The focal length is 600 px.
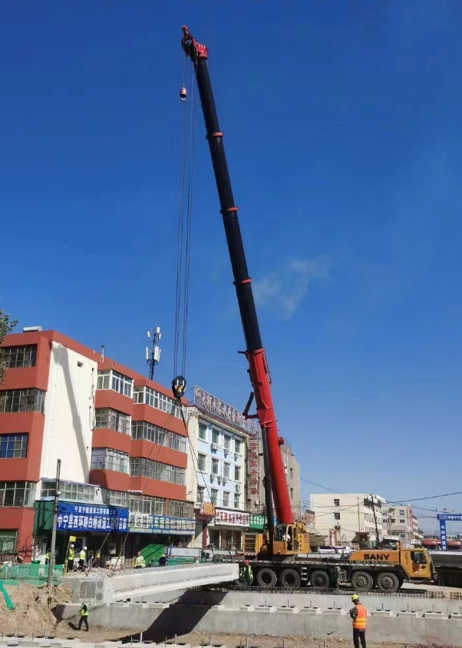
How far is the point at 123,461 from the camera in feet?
145

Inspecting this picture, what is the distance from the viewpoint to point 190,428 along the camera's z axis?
56094 millimetres

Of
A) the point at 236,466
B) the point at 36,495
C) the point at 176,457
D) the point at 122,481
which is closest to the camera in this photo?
the point at 36,495

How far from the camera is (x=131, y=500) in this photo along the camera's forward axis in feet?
145

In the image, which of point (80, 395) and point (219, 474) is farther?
point (219, 474)

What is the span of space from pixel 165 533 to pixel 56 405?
49.3 ft

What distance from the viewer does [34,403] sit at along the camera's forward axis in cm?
3681

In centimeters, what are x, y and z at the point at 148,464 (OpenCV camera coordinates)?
(-634, 1077, 4641)

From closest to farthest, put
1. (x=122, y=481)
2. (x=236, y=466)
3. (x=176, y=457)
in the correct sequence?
(x=122, y=481) < (x=176, y=457) < (x=236, y=466)

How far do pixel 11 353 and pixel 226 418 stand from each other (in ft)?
95.9

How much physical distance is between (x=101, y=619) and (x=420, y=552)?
15.6 metres

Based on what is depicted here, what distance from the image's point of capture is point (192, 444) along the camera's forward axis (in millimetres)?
55375

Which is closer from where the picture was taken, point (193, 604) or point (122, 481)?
point (193, 604)

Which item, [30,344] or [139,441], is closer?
[30,344]

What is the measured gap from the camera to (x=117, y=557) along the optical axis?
138 ft

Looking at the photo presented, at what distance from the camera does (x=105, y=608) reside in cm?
2659

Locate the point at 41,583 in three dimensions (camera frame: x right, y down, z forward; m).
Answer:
(-8.82, 12.03, 28.03)

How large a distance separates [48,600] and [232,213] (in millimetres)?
19815

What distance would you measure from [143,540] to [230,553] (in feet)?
43.9

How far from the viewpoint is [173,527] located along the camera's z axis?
157ft

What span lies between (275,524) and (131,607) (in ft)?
26.1

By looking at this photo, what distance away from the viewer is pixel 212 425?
6009 centimetres

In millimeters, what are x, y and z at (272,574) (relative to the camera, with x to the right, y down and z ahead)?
(2011, 12275, 29562)
